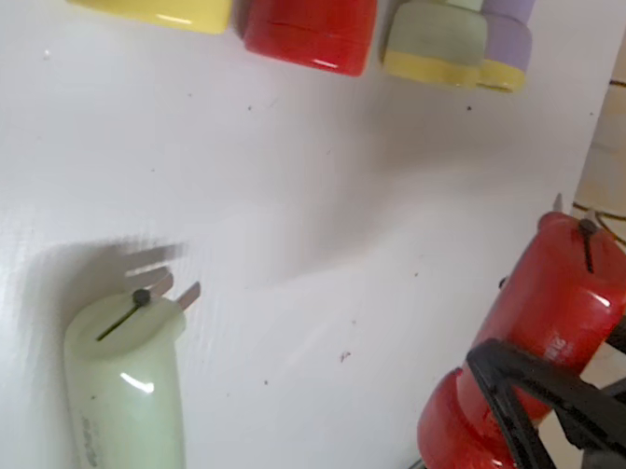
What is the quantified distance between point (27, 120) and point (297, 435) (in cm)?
25.0

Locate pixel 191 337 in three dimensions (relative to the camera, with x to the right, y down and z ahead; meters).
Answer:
(-0.051, 0.039, 0.267)

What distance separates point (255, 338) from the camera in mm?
304

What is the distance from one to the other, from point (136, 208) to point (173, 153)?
2.2cm

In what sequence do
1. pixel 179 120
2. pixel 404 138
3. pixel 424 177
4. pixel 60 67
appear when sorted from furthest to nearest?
pixel 424 177, pixel 404 138, pixel 179 120, pixel 60 67

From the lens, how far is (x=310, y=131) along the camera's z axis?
11.09 inches

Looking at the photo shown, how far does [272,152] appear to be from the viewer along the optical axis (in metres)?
0.266

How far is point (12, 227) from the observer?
18.4cm

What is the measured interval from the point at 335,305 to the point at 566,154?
0.364 m

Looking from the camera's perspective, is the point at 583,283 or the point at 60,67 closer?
the point at 60,67

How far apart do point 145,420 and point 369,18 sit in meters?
0.150

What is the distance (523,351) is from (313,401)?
0.149m

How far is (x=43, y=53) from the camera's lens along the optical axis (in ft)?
0.555

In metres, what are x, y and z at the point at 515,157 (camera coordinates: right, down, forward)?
(0.159, -0.060, 0.503)

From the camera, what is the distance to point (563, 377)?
0.820ft

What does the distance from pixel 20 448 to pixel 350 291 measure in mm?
191

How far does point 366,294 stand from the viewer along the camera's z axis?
37.8cm

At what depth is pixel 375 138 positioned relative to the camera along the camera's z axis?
0.326 m

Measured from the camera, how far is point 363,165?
1.074ft

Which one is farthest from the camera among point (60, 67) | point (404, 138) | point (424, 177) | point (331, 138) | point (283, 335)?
point (424, 177)

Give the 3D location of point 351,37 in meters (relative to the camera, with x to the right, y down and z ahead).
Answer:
(0.013, -0.065, 0.213)

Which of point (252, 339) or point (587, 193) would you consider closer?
point (252, 339)

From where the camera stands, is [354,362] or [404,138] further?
[354,362]
